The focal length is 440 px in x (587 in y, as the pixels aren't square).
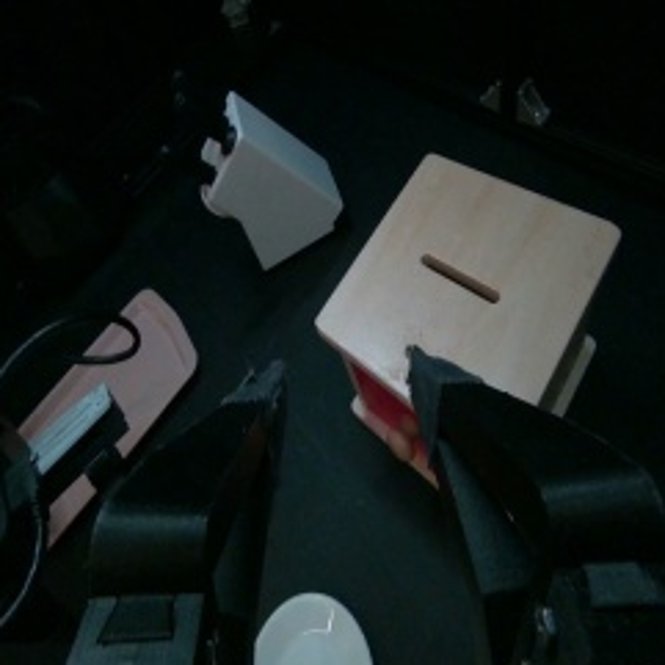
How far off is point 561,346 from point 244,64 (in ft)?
2.29

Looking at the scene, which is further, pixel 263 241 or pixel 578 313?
pixel 263 241

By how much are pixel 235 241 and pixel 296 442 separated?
269mm

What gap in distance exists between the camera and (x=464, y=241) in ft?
1.10

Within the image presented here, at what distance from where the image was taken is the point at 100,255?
2.209ft

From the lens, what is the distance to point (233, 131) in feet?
1.47

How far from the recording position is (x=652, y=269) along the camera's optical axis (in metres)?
0.42

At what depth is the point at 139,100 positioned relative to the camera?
0.80 metres

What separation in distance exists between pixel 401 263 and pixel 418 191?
0.06m

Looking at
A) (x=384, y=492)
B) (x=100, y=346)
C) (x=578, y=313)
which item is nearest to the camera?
(x=578, y=313)

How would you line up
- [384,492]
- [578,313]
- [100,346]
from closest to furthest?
[578,313]
[384,492]
[100,346]

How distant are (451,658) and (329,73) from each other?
0.67m

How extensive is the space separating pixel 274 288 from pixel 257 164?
0.407 ft

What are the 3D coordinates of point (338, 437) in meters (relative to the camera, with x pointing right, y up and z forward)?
(0.005, -0.078, 0.433)

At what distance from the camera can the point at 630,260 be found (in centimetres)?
43.0

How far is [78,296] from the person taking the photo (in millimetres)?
671

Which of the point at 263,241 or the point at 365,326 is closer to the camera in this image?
the point at 365,326

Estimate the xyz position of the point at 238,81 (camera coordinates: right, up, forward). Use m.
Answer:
(-0.168, 0.337, 0.766)

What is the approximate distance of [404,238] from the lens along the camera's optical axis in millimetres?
353

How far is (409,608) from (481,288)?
0.20m

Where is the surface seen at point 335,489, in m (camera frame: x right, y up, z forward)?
(0.003, -0.111, 0.410)

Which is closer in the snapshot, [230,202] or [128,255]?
[230,202]

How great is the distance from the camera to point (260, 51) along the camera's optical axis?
78.4 centimetres
